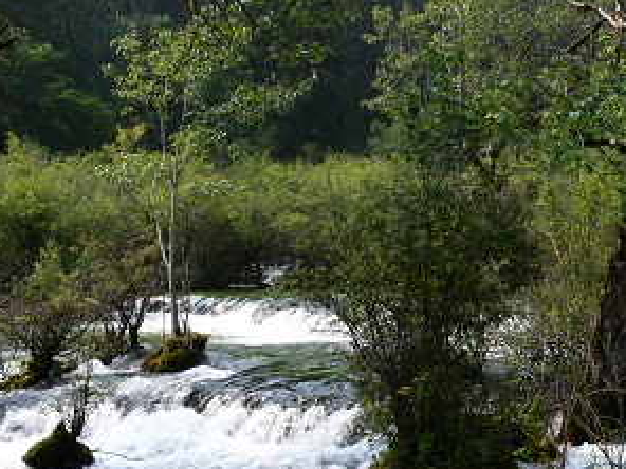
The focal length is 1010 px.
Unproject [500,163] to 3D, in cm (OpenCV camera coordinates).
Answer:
(292, -110, 1568)

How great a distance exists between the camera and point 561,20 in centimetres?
3156

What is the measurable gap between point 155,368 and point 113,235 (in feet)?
31.1

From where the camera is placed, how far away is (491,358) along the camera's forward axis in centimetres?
1093

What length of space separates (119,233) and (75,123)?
2487 cm

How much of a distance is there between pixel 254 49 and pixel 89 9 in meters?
2.41

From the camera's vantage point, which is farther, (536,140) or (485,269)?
(485,269)

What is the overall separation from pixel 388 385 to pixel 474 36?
61.3 ft

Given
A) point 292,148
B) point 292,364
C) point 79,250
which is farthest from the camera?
point 292,148

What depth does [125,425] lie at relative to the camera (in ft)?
53.0

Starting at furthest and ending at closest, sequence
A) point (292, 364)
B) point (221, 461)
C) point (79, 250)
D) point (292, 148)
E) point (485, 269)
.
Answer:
point (292, 148), point (79, 250), point (292, 364), point (221, 461), point (485, 269)

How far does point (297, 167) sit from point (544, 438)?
1475 inches

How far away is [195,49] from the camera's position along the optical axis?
10059 millimetres

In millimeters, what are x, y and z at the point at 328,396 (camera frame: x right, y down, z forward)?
(237, 2394, 14886)

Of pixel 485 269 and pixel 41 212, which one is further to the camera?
pixel 41 212

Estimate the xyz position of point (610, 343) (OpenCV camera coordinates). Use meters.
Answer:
(3.41, 1.25, 11.43)

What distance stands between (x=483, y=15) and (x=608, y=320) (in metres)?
18.9

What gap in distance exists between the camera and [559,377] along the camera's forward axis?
22.6 ft

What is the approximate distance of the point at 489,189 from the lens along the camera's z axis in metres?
11.0

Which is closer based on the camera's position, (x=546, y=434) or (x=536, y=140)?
(x=546, y=434)

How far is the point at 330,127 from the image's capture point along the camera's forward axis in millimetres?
63603

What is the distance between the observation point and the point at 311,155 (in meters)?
55.4

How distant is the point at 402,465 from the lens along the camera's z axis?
10.9 m
